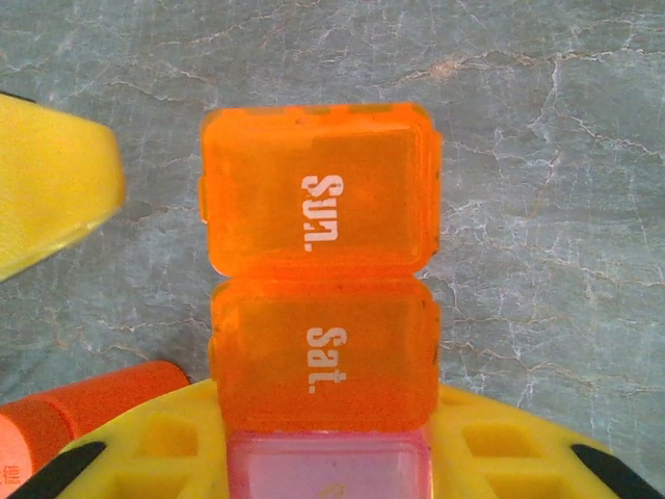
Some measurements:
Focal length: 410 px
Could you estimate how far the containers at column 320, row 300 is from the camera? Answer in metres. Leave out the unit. 0.069
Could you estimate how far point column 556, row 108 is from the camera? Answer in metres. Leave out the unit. 0.223
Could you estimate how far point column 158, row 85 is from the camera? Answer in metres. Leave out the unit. 0.300
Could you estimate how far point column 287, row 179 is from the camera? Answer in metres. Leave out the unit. 0.068
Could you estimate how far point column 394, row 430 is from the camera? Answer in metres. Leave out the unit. 0.069
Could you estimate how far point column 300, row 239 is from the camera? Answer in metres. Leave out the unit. 0.069
